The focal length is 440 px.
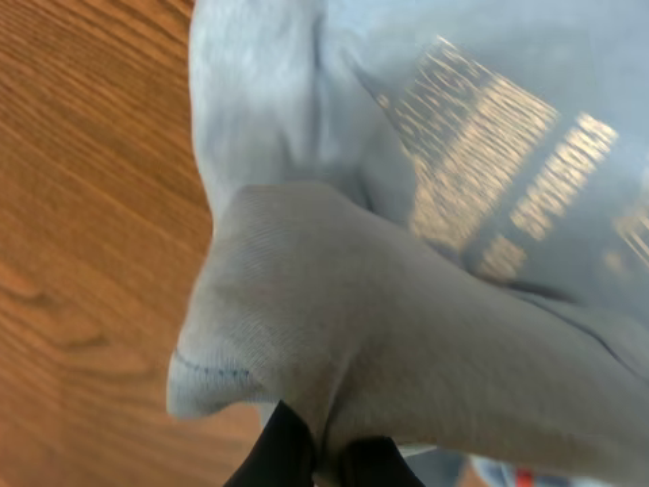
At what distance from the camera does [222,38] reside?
170 mm

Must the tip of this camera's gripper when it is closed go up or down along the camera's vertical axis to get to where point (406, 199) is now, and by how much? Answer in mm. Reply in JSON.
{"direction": "up", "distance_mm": 51}

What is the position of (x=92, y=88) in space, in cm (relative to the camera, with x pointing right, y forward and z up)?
(-10.4, 19.6, 6.9)

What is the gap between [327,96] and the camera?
0.168 meters

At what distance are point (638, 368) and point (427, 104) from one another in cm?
11.9

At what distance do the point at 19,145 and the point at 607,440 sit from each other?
0.277m

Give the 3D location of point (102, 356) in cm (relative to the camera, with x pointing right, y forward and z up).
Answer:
(-11.1, 21.9, -5.6)

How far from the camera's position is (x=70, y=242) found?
0.697ft

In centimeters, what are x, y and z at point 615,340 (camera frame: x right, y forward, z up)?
(10.3, 15.3, -3.4)

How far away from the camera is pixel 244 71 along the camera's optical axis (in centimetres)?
16.5

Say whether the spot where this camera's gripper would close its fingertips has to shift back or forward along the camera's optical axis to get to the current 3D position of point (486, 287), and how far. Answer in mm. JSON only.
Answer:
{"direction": "forward", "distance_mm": 67}

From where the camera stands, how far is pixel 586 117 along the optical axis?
14.9cm

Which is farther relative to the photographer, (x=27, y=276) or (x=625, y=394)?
(x=27, y=276)

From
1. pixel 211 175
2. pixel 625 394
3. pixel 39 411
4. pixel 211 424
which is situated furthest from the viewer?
pixel 39 411

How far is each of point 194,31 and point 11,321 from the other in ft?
0.580

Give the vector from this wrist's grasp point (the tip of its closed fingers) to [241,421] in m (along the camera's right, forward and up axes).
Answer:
(-0.039, 0.110, -0.050)

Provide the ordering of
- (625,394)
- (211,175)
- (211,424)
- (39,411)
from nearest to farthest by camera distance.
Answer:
(625,394)
(211,175)
(211,424)
(39,411)

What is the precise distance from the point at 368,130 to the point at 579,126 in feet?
0.241

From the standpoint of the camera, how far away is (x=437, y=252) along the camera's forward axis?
0.550 ft

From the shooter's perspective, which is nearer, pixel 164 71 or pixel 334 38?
pixel 334 38

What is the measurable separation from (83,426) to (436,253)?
202mm

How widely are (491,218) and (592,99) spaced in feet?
0.170

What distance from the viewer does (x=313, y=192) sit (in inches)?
6.48

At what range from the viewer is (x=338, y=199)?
0.542ft

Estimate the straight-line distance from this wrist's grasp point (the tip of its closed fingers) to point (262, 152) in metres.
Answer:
0.106

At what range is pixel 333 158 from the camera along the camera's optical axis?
0.170 m

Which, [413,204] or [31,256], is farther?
[31,256]
